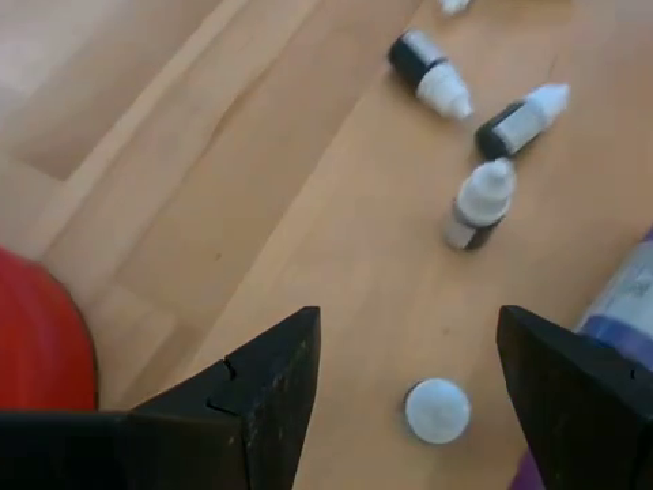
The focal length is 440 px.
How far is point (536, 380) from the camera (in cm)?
8.3
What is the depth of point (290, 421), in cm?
8.3
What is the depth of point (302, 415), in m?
0.092
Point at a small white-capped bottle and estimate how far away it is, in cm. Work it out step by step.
Pixel: (506, 134)
Edges: (513, 104), (535, 135)
Size in the image = sqrt((535 - 513)^2 + (135 - 104)^2) = 38 px
True size ≈ 1.6 cm
Distance from the camera = focal length * true size / size in the image = 440 * 1.6 / 38 = 18.5 cm
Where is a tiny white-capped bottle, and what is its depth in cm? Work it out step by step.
Pixel: (425, 68)
Edges: (398, 38), (467, 116)
Size in the image = sqrt((467 - 398)^2 + (116 - 38)^2) = 104 px
True size ≈ 4.8 cm
Distance from the camera = focal length * true size / size in the image = 440 * 4.8 / 104 = 20.3 cm
